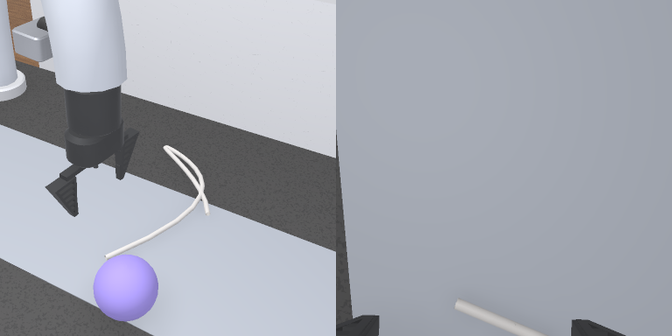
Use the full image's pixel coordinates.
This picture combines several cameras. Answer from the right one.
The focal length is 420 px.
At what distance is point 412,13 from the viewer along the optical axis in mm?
235

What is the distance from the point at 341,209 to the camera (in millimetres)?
232

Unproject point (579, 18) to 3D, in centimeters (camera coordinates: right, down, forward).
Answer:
(4.3, -8.5, 23.9)

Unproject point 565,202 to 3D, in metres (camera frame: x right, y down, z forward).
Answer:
(0.034, 0.019, 0.237)

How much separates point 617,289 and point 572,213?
0.049 meters

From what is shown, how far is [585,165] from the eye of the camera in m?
0.238

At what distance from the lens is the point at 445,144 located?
0.770 feet

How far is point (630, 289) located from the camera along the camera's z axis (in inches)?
9.39

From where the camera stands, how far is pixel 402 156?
9.19 inches

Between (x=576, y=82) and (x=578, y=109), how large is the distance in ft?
0.050

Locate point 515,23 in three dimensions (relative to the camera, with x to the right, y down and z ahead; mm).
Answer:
(7, -82, 238)

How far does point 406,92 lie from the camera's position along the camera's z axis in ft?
0.768

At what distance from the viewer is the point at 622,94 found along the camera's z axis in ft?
0.787

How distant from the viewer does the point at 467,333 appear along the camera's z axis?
0.767 ft
